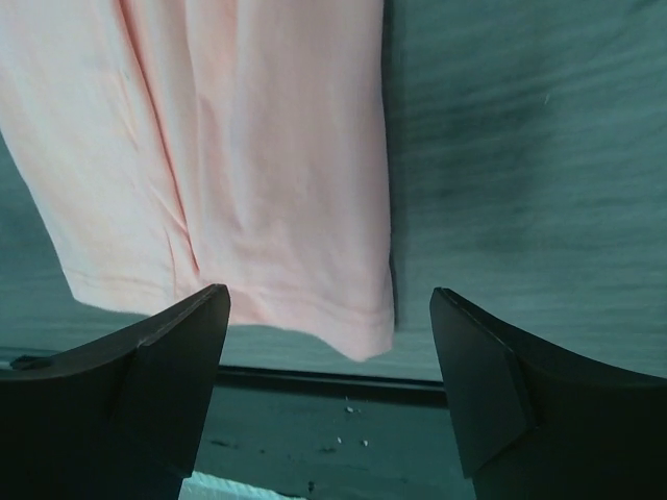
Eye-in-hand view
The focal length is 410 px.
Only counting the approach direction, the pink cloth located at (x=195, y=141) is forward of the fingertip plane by 8.1 centimetres.
